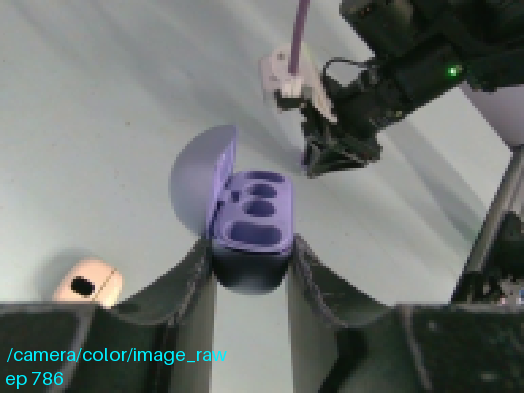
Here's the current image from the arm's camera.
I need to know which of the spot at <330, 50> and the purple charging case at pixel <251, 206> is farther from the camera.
spot at <330, 50>
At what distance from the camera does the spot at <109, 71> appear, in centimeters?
38.4
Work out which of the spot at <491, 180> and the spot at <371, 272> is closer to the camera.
spot at <371, 272>
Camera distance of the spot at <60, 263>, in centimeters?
30.6
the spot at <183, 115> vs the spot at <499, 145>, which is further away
spot at <499, 145>
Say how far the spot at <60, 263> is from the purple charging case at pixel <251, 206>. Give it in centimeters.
25.4
